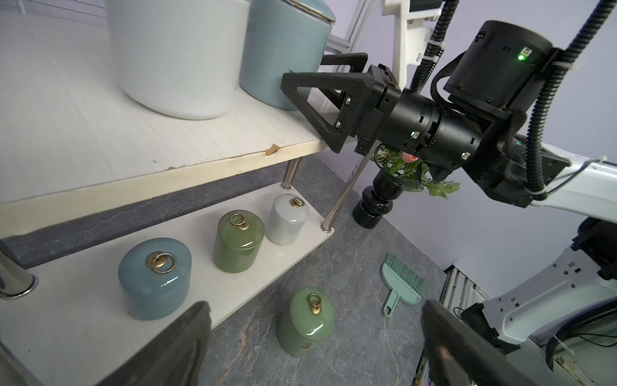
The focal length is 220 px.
<question>Distance from the end of the fingers to the white canister at column 288, row 216, please.
(A) 31.7 cm
(B) 46.2 cm</question>
<answer>A</answer>
<question>Distance from the end of the fingers to the pale blue canister at column 155, row 266, please.
(A) 24.9 cm
(B) 42.1 cm</question>
<answer>A</answer>
